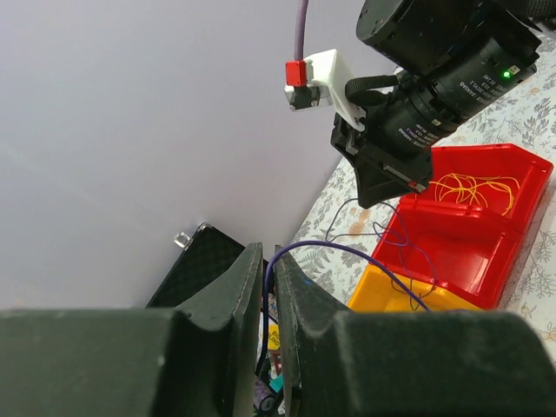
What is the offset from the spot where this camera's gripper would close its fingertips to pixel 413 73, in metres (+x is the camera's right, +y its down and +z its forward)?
(0.103, -0.116, 0.092)

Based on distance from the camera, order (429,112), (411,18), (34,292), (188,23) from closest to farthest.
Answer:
1. (411,18)
2. (429,112)
3. (34,292)
4. (188,23)

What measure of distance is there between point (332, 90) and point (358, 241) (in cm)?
48.9

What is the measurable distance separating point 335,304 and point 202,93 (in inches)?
27.42

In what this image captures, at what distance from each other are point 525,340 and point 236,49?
0.792 metres

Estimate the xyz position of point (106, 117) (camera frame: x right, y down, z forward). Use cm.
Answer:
(-30.3, -17.3, 62.3)

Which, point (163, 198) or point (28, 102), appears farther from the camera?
point (163, 198)

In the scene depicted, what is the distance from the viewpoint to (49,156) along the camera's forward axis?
0.587 metres

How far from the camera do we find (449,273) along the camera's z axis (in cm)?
53.8

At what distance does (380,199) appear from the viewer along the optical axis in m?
0.372

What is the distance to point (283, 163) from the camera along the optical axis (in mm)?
836

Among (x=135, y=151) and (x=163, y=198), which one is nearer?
(x=135, y=151)

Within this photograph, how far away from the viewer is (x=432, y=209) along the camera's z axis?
53.3 centimetres

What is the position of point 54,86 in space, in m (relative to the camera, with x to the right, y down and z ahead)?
(-0.370, -0.213, 0.574)

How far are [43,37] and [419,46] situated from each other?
1.999 feet

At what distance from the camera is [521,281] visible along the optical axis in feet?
1.516

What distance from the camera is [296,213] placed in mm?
879

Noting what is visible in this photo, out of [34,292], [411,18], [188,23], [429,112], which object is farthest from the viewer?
[188,23]

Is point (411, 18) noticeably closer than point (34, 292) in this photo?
Yes

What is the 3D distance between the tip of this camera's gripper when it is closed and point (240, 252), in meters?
0.622

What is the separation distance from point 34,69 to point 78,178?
188mm

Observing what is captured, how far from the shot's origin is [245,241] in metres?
0.815

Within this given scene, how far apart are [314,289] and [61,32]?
68.0 centimetres

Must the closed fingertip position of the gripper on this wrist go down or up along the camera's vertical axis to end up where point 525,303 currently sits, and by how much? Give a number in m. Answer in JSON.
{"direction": "down", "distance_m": 0.104}

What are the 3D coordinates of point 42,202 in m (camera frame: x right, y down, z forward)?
(-0.403, -0.015, 0.593)

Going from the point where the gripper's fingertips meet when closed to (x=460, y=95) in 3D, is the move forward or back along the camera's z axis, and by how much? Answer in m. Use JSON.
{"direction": "forward", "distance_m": 0.095}

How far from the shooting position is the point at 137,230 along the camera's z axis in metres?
0.683
